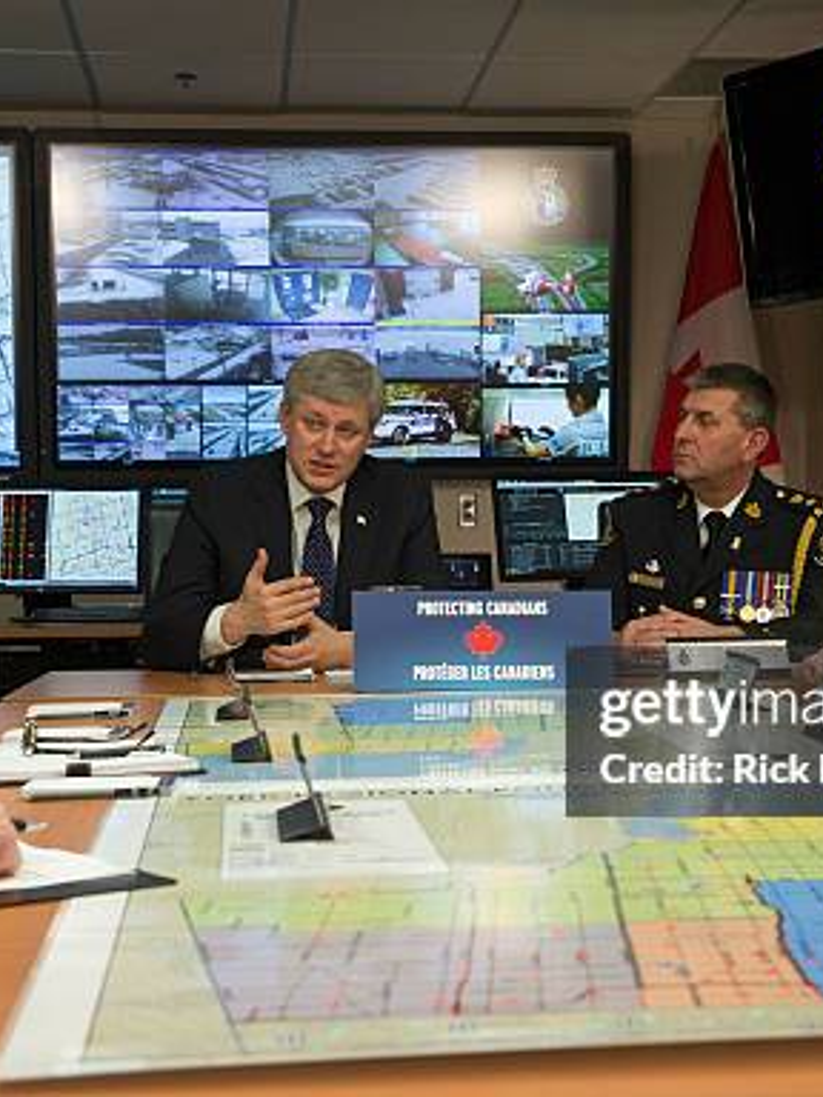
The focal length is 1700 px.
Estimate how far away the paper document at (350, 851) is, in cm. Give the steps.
Endpoints: (219, 858), (441, 853)
True span ≈ 17.1 cm
Span in the image = √((441 - 219)² + (858 - 853)²) = 222 px
Distance = focal length · true span / span in the image = 1700 · 17.1 / 222 = 130.9 cm
